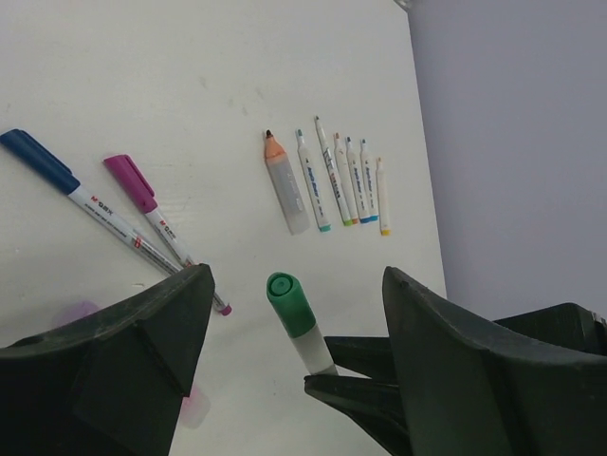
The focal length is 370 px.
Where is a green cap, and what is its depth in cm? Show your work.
Location: (287, 299)
Edges: (275, 310), (305, 296)
Size in the image = √((305 - 275)² + (310 - 296)²) = 33 px
Real size ≈ 1.2 cm
Depth = focal length · real size / size in the image = 370 · 1.2 / 33 = 13.5 cm
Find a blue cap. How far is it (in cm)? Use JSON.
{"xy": [15, 140], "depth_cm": 19.0}
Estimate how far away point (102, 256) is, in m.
0.227
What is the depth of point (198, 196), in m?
0.288
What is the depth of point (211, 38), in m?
0.313
